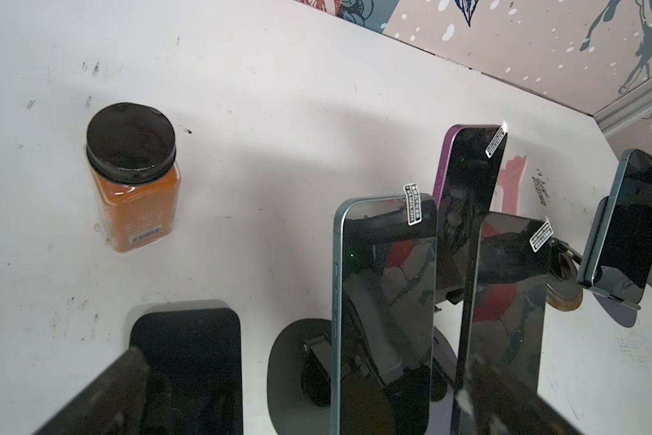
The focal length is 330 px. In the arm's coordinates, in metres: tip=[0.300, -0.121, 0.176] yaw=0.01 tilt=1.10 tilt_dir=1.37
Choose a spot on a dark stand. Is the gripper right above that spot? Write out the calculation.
Dark stand: pixel (294, 370)
Spot straight below the gripper: (206, 393)
Error right in the picture: about 0.063 m
Error up in the picture: about 0.013 m
Picture right, in the arm's axes = (cos(yaw), sin(yaw)) = (cos(0.01), sin(0.01)) = (1.000, 0.010)
Picture up, in the arm's axes = (-sin(yaw), cos(yaw)) = (-0.010, 1.000)
Move = error right * picture right + error up * picture up = 0.063 * (1.000, 0.010) + 0.013 * (-0.010, 1.000) = (0.063, 0.014) m
Target = tip + move = (0.300, -0.121) + (0.063, 0.014) = (0.363, -0.107) m
Distance to move = sqrt(0.063^2 + 0.014^2) = 0.065 m
Lined up (within 0.02 m)? 0.065 >= 0.02, so no
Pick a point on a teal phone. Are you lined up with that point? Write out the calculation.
Teal phone: pixel (385, 319)
Spot straight below the gripper: (206, 393)
Error right in the picture: about 0.078 m
Error up in the picture: about 0.029 m
Picture right, in the arm's axes = (cos(yaw), sin(yaw)) = (cos(0.01), sin(0.01)) = (1.000, 0.010)
Picture up, in the arm's axes = (-sin(yaw), cos(yaw)) = (-0.010, 1.000)
Move = error right * picture right + error up * picture up = 0.078 * (1.000, 0.010) + 0.029 * (-0.010, 1.000) = (0.078, 0.030) m
Target = tip + move = (0.300, -0.121) + (0.078, 0.030) = (0.378, -0.091) m
Distance to move = sqrt(0.078^2 + 0.030^2) = 0.084 m
Lined up (within 0.02 m)? 0.084 >= 0.02, so no
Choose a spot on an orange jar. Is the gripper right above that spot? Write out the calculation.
Orange jar: pixel (134, 180)
Spot straight below the gripper: (206, 393)
Error right in the picture: about -0.064 m
Error up in the picture: about 0.083 m
Picture right, in the arm's axes = (cos(yaw), sin(yaw)) = (cos(0.01), sin(0.01)) = (1.000, 0.010)
Picture up, in the arm's axes = (-sin(yaw), cos(yaw)) = (-0.010, 1.000)
Move = error right * picture right + error up * picture up = -0.064 * (1.000, 0.010) + 0.083 * (-0.010, 1.000) = (-0.065, 0.082) m
Target = tip + move = (0.300, -0.121) + (-0.065, 0.082) = (0.235, -0.039) m
Distance to move = sqrt((-0.065)^2 + 0.082^2) = 0.105 m
Lined up (within 0.02 m)? 0.105 >= 0.02, so no
